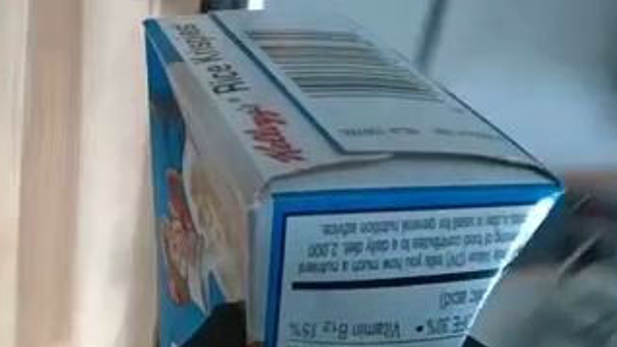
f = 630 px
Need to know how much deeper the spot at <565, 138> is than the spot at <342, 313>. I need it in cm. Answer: 253
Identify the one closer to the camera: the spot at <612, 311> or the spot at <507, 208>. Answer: spot at <507, 208>
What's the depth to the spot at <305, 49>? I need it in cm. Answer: 11
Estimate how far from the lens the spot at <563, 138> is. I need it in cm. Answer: 259
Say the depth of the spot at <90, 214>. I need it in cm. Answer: 36
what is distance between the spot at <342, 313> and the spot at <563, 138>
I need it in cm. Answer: 271
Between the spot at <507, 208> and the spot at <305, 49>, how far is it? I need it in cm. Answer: 5
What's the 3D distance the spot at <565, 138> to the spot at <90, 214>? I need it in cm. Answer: 252
